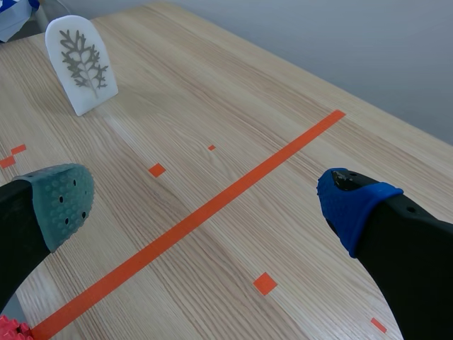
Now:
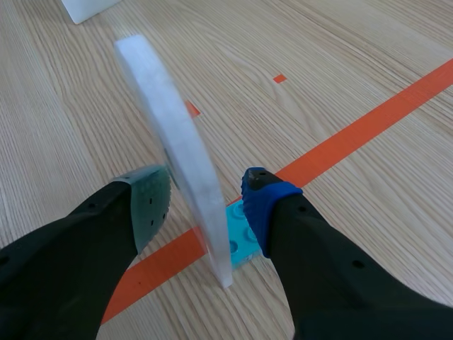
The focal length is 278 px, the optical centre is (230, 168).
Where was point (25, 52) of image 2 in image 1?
[45, 136]
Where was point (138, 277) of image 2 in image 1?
[138, 259]
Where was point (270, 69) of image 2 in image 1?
[206, 142]
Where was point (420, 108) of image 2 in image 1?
[287, 160]
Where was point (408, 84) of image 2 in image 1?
[281, 147]
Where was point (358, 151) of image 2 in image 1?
[254, 185]
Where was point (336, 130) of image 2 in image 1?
[242, 175]
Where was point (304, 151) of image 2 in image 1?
[225, 187]
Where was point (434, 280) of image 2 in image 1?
[288, 243]
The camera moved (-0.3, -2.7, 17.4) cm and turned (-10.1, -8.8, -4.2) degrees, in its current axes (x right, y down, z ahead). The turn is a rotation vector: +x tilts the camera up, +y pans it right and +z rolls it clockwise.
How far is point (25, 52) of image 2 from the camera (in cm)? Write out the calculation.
In image 1: (45, 136)
Lens distortion: small
With the camera's turn undone = (45, 136) rotated by (10.1, 8.8, 4.2) degrees = (100, 78)
Parallax in x = 100 - 25 = 75 px
Pixels from centre = 100 - 230 = -130 px
Depth = (focal length * move right - pixels from centre * move ahead) / parallax = (278 * (-0.3) - (-130) * 17.4) / 75 = (-83.4 - (-2262)) / 75 = 2178.6 / 75 = 29.0 cm
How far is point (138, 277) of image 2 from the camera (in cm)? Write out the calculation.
In image 1: (138, 259)
Lens distortion: small
With the camera's turn undone = (138, 259) rotated by (10.1, 8.8, 4.2) degrees = (182, 200)
Parallax in y = 200 - 277 = -77 px
Pixels from centre = 200 - 168 = 32 px
Depth = (focal length * move down - pixels from centre * move ahead) / parallax = (278 * (-2.7) - 32 * 17.4) / (-77) = (-750.6 - 556.8) / (-77) = -1307.4 / (-77) = 17.0 cm
